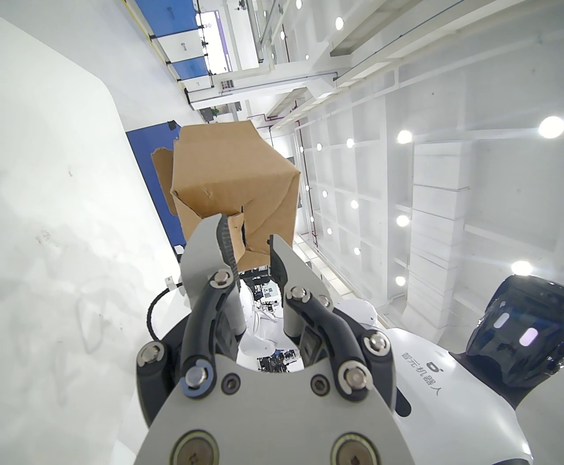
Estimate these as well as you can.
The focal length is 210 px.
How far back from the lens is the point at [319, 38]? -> 4.6 meters
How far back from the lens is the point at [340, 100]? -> 5.1 meters
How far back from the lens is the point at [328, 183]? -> 6.5 meters
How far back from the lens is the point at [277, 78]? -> 4.9 meters
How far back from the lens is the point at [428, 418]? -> 0.3 meters
